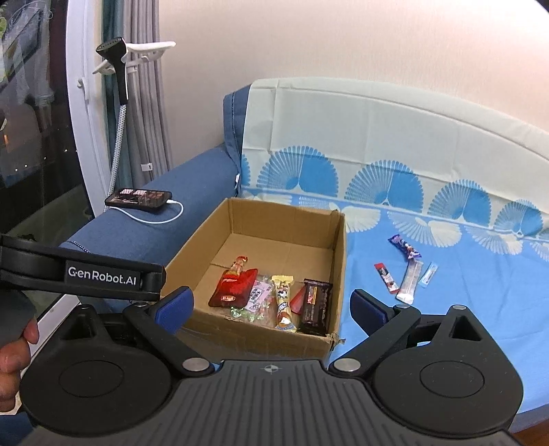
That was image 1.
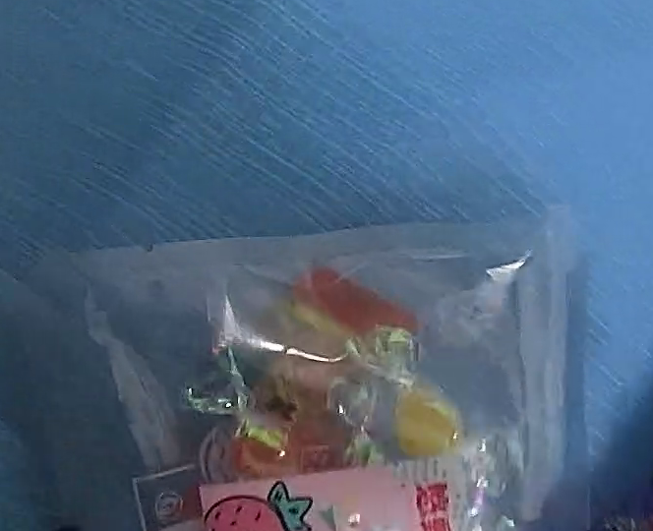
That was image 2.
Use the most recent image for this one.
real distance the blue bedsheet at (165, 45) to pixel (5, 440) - 81 millimeters
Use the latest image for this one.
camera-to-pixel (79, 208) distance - 131 millimeters
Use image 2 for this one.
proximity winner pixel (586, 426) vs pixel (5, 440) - pixel (5, 440)
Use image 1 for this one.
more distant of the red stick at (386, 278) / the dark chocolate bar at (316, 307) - the red stick
